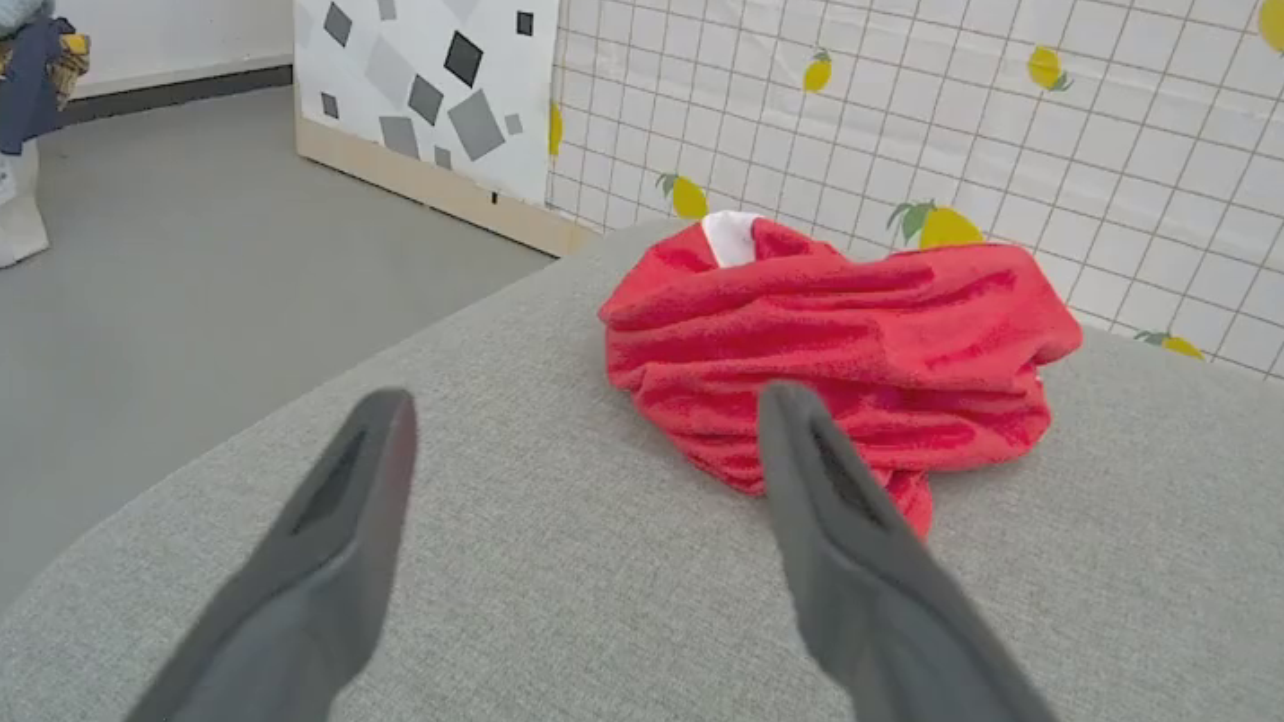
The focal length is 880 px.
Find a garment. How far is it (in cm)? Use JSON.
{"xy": [848, 351], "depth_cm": 30.1}
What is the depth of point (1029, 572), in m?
0.30
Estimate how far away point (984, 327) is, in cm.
32.5
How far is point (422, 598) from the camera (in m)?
0.28
